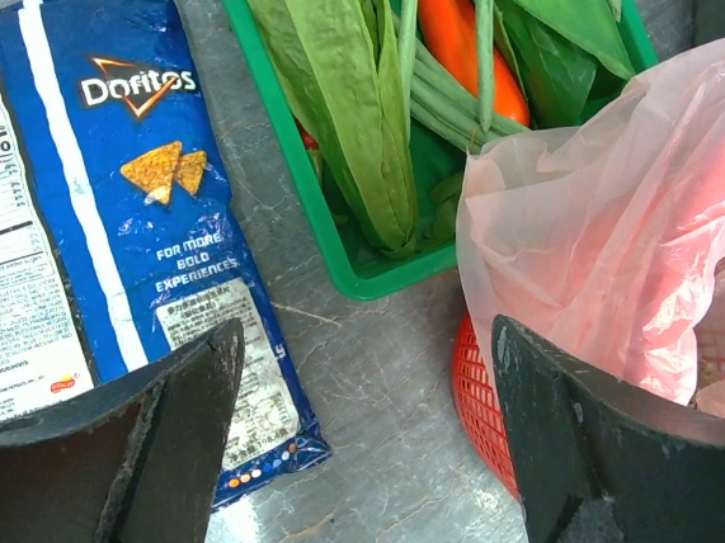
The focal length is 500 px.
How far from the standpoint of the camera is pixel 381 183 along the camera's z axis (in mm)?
281

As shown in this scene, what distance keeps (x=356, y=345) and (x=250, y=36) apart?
0.190 m

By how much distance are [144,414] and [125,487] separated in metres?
0.012

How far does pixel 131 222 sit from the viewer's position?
0.268 meters

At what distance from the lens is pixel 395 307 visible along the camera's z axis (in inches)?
12.94

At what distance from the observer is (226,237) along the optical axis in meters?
0.277

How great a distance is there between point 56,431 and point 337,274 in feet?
0.641

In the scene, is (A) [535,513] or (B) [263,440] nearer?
(A) [535,513]

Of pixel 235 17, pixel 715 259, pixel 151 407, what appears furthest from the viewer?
pixel 235 17

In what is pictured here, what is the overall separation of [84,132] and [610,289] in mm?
267

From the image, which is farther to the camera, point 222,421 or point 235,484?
point 235,484

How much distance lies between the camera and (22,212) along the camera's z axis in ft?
0.872

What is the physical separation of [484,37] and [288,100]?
112 mm

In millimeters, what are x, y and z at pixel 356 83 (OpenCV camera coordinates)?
(-3, -97, 254)

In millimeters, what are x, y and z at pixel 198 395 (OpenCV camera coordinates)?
(-36, 27, 111)

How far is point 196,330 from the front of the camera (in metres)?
0.271

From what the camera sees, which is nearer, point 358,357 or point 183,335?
point 183,335

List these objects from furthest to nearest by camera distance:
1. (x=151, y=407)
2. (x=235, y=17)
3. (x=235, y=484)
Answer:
1. (x=235, y=484)
2. (x=235, y=17)
3. (x=151, y=407)

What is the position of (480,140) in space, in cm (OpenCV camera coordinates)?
(6.7, -7.5, 28.1)

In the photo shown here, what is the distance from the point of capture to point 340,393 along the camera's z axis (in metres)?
0.318

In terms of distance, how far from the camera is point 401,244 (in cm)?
30.4

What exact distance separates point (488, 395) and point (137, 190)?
0.702 feet

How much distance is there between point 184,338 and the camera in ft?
0.882
